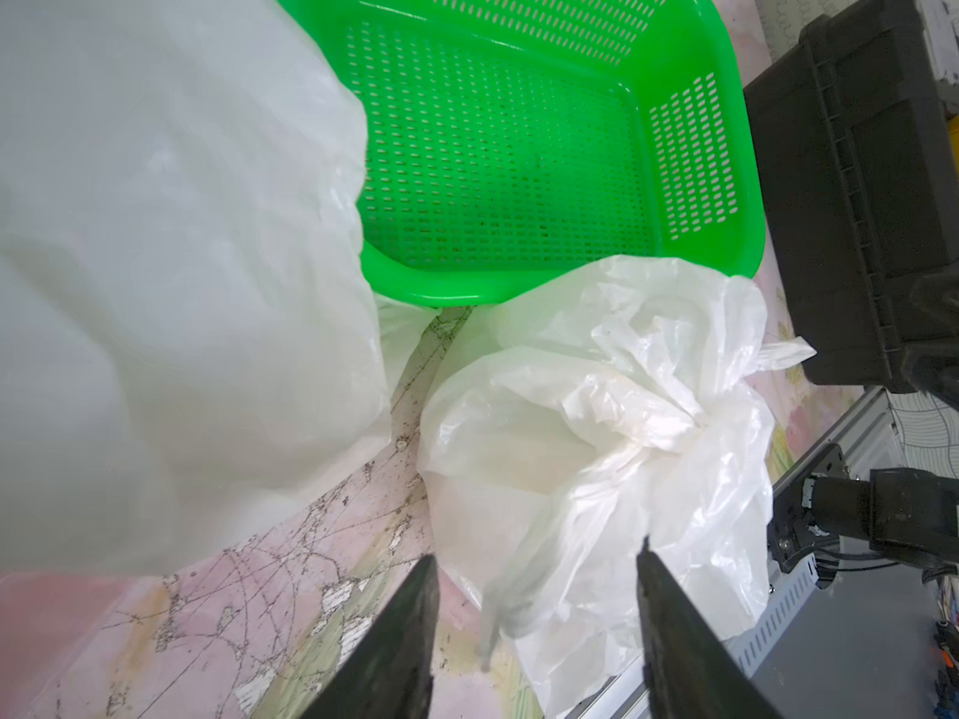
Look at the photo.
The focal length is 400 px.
Getting the TCP in line with the green perforated plastic basket at x=561, y=136 takes 2.1 centimetres right and 8.4 centimetres up.
Centering the tool tip on the white bag at x=585, y=400 calls for a sideways translation of 1.8 centimetres right.
The scene depth at the green perforated plastic basket at x=561, y=136 is 37.9 centimetres.
Along the gripper's pointing direction, the white bag at x=585, y=400 lies ahead of the fingertips by 7.2 centimetres.
